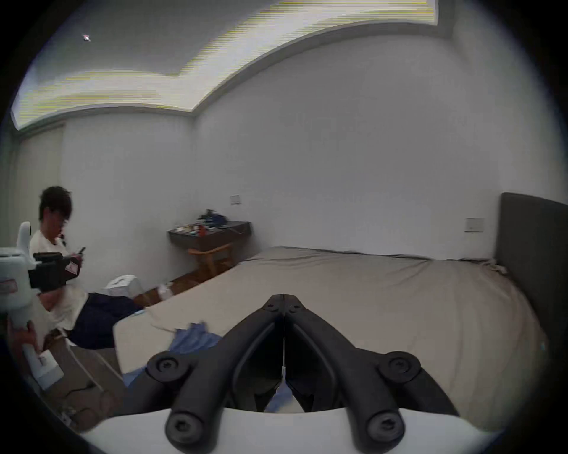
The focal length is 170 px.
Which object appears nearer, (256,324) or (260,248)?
(256,324)

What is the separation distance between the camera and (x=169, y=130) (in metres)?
1.680

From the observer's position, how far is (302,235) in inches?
57.31

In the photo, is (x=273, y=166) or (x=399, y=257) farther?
(x=273, y=166)

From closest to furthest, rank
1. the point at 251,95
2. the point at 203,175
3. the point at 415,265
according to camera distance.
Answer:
the point at 415,265
the point at 251,95
the point at 203,175

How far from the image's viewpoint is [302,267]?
3.624 ft

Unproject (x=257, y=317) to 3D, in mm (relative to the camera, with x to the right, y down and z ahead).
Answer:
(-14, 49, 83)

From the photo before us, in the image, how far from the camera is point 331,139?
111.2 cm

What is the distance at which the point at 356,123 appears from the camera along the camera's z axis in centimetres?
98.1

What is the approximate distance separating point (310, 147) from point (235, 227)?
1.007 metres

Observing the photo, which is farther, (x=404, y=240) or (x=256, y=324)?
(x=404, y=240)

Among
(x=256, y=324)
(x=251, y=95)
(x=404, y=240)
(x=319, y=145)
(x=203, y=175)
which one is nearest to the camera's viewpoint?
(x=256, y=324)

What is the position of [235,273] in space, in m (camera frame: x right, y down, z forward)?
(-0.334, 0.321, 1.107)

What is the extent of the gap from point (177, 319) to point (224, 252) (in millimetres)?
1053

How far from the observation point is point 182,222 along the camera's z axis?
1.997 m

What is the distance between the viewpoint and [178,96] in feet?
4.706

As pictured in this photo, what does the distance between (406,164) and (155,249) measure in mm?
2634

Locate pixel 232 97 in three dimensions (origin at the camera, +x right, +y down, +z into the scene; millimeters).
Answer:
(-585, -1490, 1490)

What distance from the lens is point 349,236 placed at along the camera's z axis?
1.227 metres

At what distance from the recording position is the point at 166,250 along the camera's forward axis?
180.9cm

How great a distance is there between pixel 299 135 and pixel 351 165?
1.608 feet

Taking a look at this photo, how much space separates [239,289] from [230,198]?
1212mm

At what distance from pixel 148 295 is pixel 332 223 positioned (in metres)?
2.204
